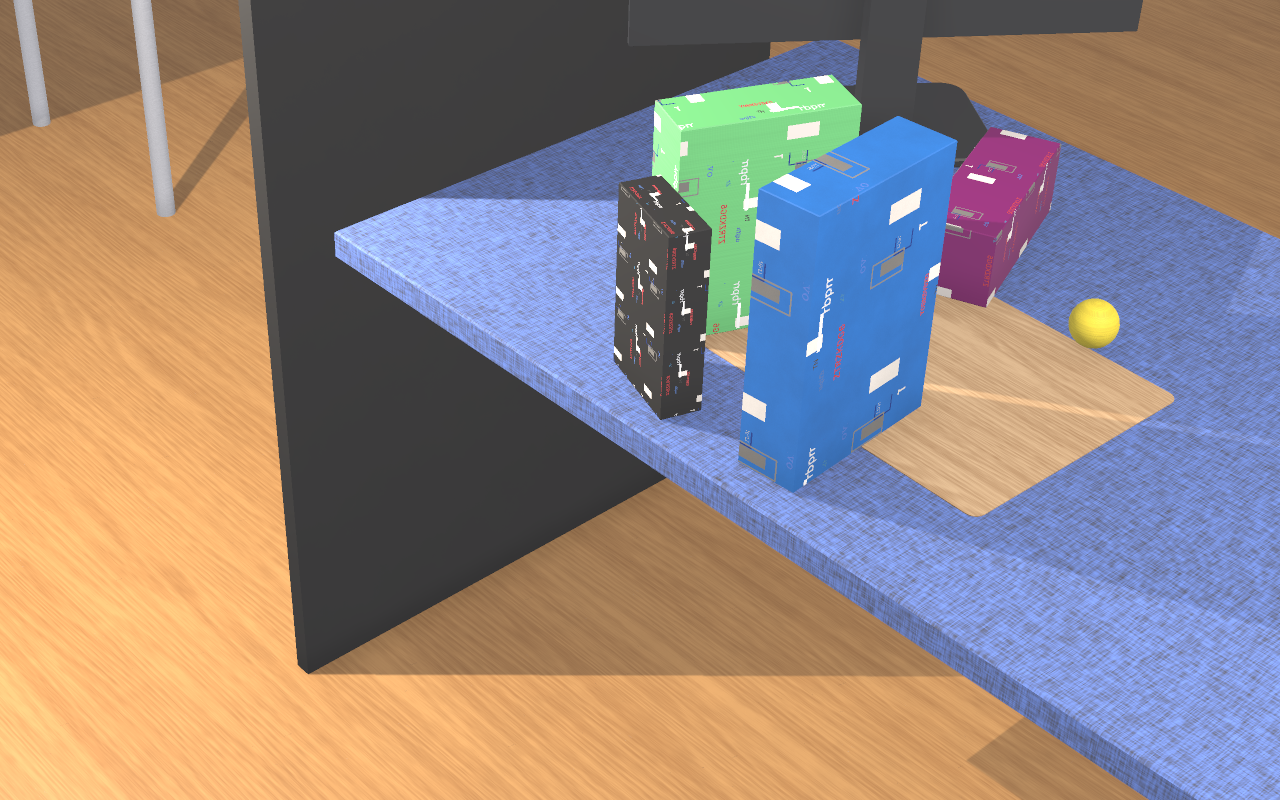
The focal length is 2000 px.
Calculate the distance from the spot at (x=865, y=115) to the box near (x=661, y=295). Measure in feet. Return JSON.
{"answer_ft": 1.7}

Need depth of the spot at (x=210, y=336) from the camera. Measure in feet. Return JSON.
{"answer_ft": 9.1}

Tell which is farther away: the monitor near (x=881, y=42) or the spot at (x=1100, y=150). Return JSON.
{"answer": "spot at (x=1100, y=150)"}

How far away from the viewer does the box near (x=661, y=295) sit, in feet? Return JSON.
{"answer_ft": 5.1}

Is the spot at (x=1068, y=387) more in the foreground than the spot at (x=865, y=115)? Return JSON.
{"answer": true}

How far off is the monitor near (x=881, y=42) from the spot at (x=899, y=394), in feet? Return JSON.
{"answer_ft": 1.6}

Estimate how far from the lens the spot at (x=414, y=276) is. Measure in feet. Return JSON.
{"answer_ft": 5.8}

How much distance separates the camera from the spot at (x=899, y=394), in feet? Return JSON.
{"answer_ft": 5.2}

